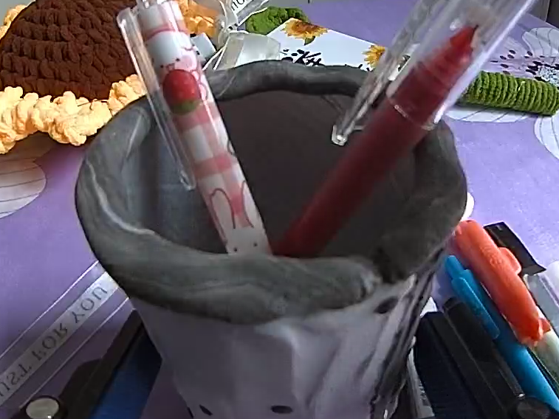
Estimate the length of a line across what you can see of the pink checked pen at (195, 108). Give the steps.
Actual size: about 1.2 cm
Edges: (163, 123), (214, 101)
Apparent size = sqrt((214 - 163)^2 + (123 - 101)^2) = 56 px
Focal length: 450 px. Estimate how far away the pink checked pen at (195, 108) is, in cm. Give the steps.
Depth = focal length * actual size / apparent size = 450 * 1.2 / 56 = 9.6 cm
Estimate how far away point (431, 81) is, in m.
0.07
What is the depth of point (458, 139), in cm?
25.2
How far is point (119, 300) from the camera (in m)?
0.17
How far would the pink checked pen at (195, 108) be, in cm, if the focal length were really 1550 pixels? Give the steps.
Depth = focal length * actual size / apparent size = 1550 * 1.2 / 56 = 33.2 cm
